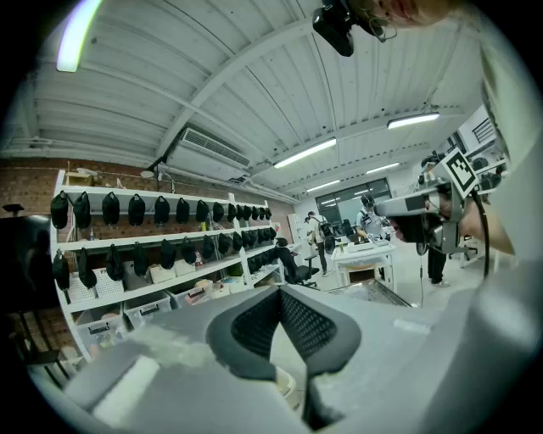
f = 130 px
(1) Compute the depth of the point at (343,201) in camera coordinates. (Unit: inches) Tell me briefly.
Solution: The point at (343,201) lies at roughly 188.9 in from the camera.
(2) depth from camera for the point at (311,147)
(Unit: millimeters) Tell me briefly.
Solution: The depth of the point at (311,147) is 1875 mm.
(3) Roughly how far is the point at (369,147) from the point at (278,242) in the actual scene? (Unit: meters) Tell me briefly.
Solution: From the point at (369,147) to the point at (278,242) it is 3.189 m.
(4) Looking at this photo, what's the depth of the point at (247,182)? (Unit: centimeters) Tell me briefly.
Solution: The point at (247,182) is at a depth of 280.7 cm.
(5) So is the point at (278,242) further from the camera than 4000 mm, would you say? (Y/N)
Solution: N
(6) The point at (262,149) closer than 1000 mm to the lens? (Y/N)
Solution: N
